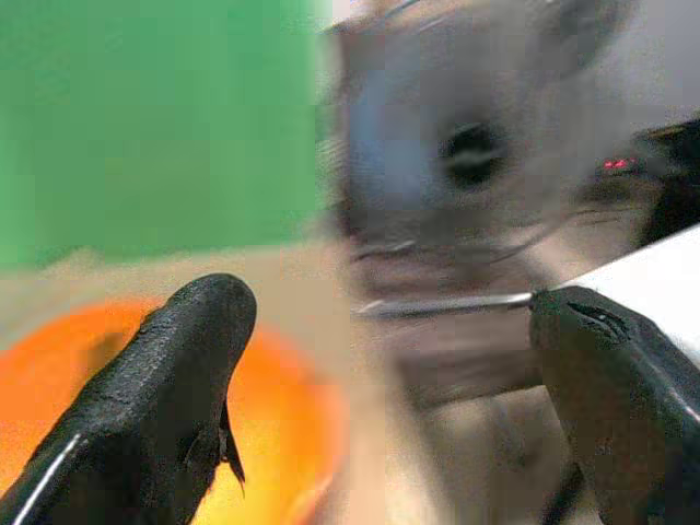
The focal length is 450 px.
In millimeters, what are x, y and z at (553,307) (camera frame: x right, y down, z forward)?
(41, 9, 90)

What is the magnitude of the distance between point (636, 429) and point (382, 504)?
0.597 feet

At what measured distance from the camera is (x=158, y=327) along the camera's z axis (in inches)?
2.84

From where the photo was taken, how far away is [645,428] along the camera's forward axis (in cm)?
6.4

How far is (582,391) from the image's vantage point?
0.080 m

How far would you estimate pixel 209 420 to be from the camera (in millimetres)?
77

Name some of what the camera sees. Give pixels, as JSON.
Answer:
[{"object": "orange plate", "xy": [275, 438]}]

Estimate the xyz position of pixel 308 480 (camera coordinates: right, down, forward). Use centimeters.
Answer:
(-2.2, 11.1, 22.5)

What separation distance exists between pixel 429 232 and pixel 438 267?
0.271 feet

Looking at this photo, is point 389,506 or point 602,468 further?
point 389,506

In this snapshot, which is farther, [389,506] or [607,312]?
[389,506]

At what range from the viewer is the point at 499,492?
2.763 ft

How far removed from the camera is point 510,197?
0.854 m

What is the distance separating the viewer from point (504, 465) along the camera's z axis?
2.899 feet

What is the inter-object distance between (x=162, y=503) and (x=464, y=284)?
81.9cm

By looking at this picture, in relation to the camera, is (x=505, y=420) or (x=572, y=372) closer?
(x=572, y=372)

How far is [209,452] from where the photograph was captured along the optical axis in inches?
3.04

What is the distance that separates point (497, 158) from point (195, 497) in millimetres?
815
